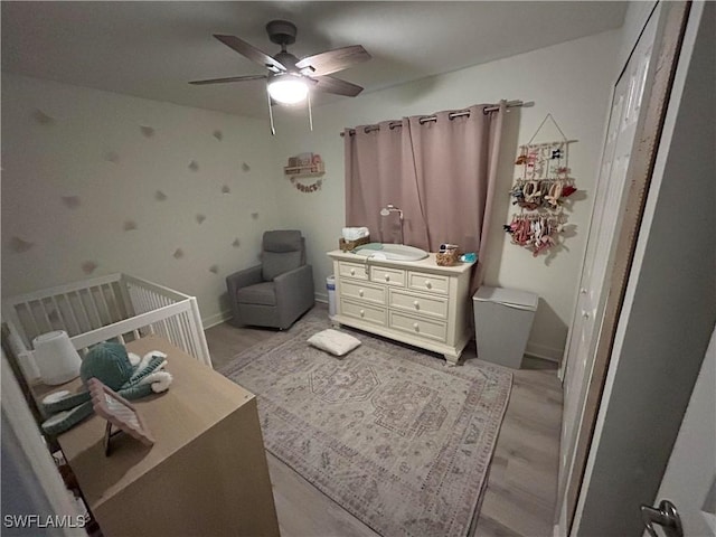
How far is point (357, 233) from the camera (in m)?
2.83
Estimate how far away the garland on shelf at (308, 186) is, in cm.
345.8
